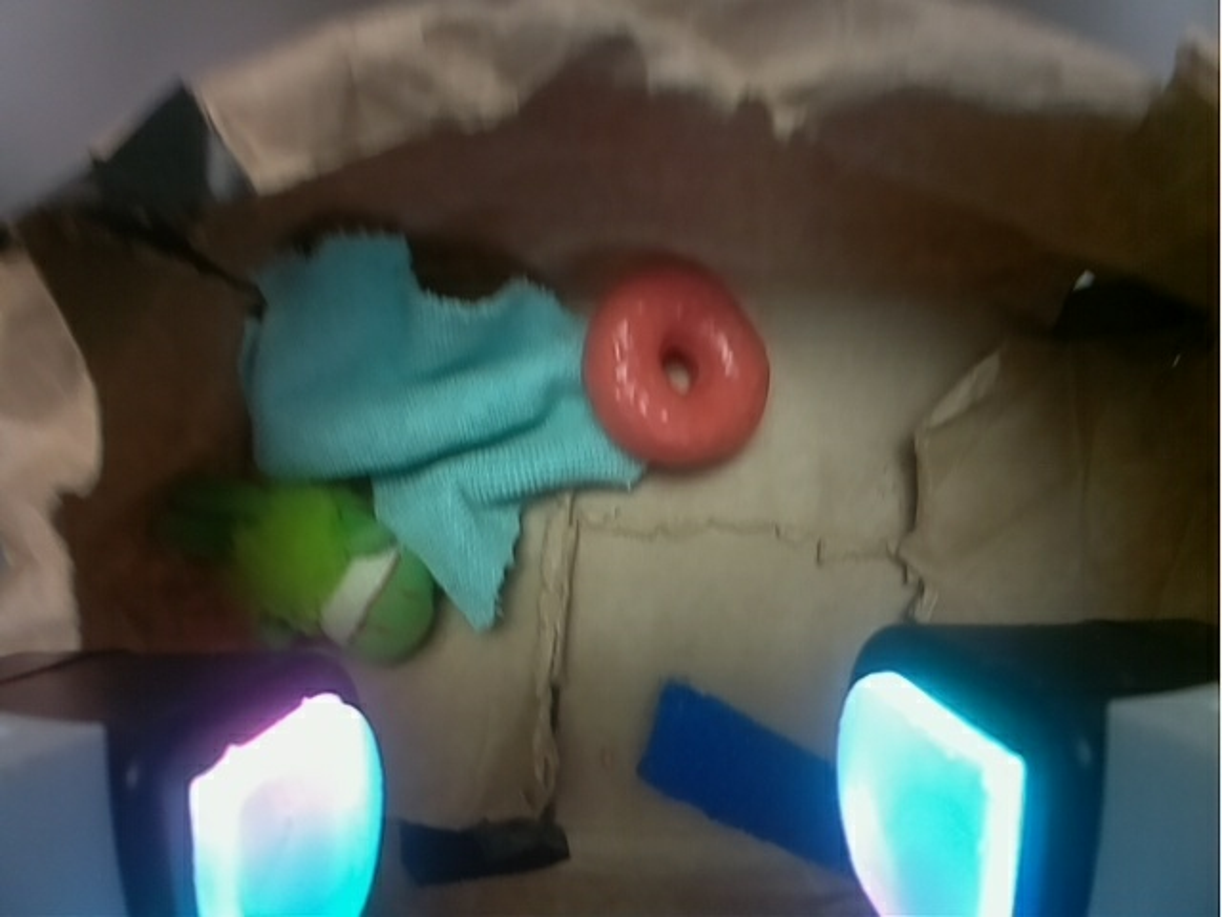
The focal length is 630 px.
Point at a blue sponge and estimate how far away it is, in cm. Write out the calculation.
Pixel: (711, 755)
Endpoints: (733, 826), (779, 736)
Apparent size = √((779 − 733)² + (826 − 736)²) = 101 px
Actual size ≈ 2.8 cm
Depth = focal length × actual size ÷ apparent size = 630 × 2.8 ÷ 101 = 17.5 cm
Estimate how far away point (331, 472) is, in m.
0.183
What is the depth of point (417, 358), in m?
0.178
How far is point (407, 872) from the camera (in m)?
0.183
